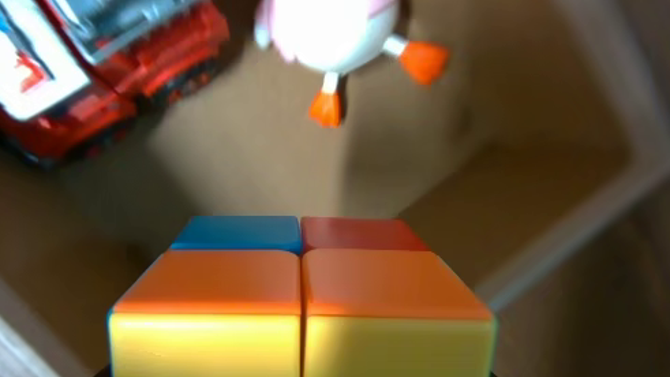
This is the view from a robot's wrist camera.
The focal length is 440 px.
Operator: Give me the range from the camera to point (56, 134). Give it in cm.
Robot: Depth: 15.6 centimetres.
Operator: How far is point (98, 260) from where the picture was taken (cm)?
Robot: Approximately 17.7 centimetres.
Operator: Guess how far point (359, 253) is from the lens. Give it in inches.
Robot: Around 3.1 inches.
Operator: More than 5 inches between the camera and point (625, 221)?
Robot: Yes
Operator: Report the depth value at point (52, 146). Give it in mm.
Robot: 161 millimetres from the camera.
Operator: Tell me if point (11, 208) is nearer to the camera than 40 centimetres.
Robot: Yes
